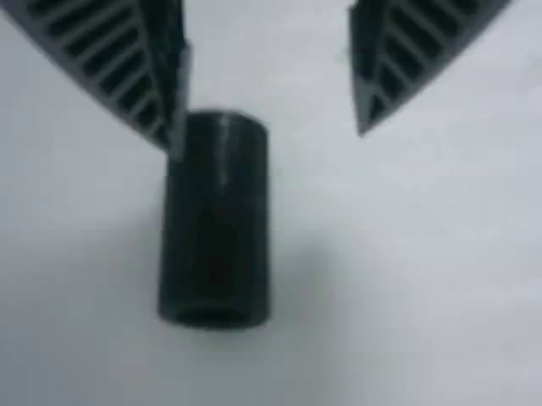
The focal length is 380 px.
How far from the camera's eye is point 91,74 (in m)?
0.068

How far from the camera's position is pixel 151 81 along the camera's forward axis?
0.076 metres

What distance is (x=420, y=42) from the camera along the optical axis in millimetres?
68

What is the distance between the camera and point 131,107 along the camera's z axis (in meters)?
0.079

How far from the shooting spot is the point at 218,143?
126mm

